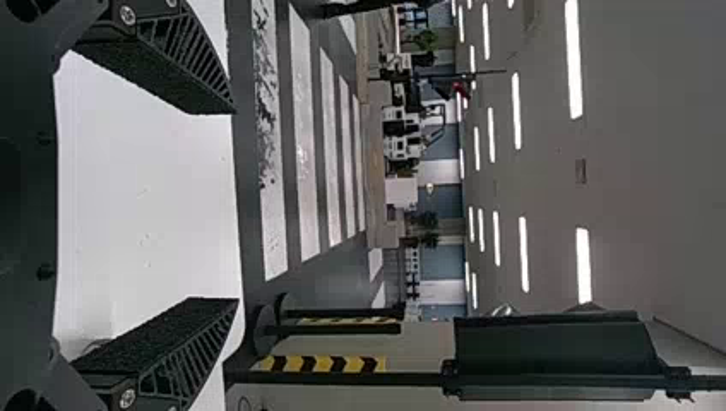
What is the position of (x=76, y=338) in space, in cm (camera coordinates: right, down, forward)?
(-27.4, 12.6, 34.6)

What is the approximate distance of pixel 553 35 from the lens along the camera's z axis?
449.1cm

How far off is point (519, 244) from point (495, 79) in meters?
3.587

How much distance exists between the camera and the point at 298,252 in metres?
3.154

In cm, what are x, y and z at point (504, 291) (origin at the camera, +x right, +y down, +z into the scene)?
(286.6, 186.7, 785.5)

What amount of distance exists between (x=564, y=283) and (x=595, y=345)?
3416 millimetres

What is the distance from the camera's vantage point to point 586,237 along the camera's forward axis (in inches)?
148.75

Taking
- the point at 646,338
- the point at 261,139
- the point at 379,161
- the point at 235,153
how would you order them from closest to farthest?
the point at 646,338 < the point at 235,153 < the point at 261,139 < the point at 379,161

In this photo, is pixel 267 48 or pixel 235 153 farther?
pixel 267 48

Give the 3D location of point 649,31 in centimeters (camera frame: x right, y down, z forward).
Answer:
(202.1, -124.1, 265.3)

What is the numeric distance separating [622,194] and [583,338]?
2.172 metres

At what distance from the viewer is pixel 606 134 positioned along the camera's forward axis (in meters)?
3.293

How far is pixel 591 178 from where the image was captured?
3.628 metres

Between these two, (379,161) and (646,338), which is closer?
(646,338)

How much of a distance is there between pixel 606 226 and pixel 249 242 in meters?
3.089

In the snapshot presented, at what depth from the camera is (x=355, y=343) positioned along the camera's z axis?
8.370 feet

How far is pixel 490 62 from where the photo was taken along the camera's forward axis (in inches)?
323.80

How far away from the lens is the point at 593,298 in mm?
3690

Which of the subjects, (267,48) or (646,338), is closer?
(646,338)

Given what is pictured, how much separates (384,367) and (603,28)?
3.392 meters

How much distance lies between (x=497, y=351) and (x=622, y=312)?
517mm

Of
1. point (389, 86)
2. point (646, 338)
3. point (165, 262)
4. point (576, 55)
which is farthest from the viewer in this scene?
point (389, 86)

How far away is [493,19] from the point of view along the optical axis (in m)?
7.678
